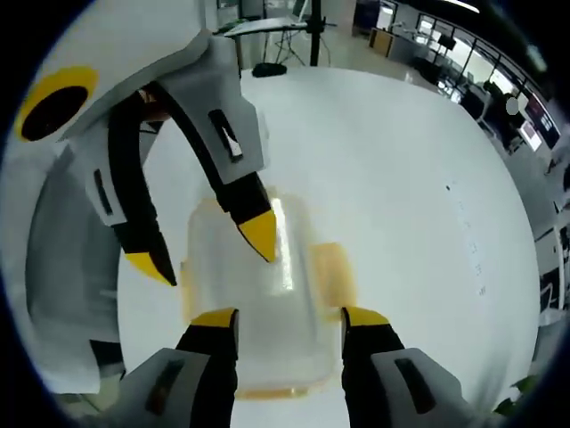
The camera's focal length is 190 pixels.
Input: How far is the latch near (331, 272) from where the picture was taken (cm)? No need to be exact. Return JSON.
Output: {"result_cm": 21}
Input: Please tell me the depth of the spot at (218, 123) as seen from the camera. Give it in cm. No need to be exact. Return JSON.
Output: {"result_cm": 7}
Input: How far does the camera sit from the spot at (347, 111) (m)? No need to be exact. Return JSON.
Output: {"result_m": 0.34}
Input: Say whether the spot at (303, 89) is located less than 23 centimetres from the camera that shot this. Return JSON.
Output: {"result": false}
